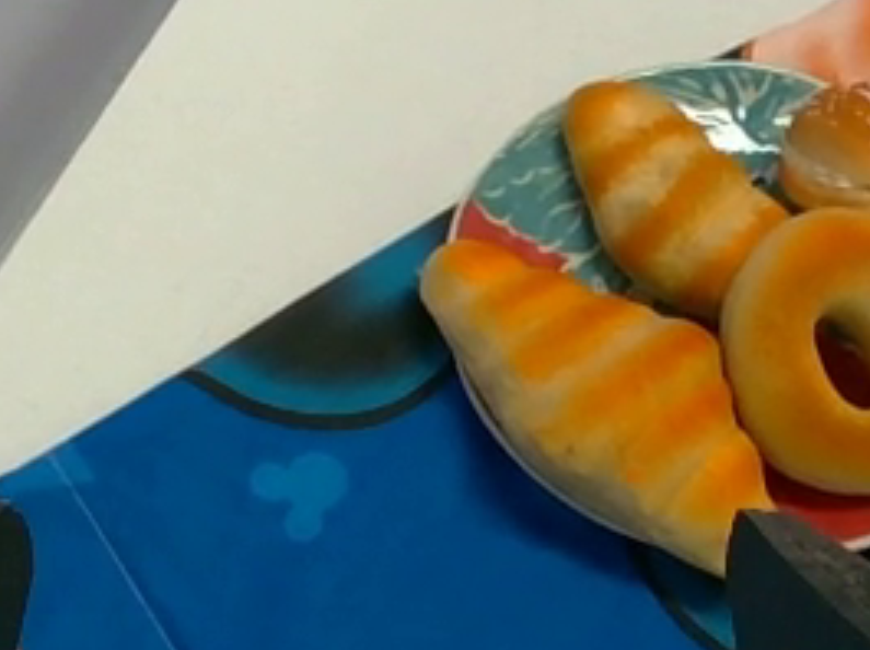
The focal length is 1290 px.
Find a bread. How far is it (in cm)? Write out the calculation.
Position in the image: (592, 395)
Opposite edges: (441, 330), (764, 477)
Size in the image = sqrt((764 - 441)**2 + (477 - 330)**2) = 355 px
Actual size ~ 12.1 cm
Depth = focal length * actual size / size in the image = 1290 * 12.1 / 355 = 44.0 cm
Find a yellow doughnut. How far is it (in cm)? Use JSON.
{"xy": [848, 352], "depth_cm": 43.8}
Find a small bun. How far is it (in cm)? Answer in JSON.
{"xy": [868, 146], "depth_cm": 45.2}
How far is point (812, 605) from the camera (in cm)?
12.0
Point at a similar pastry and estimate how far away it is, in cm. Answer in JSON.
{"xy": [668, 188], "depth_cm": 47.2}
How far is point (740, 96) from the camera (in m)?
0.527
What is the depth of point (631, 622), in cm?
44.5
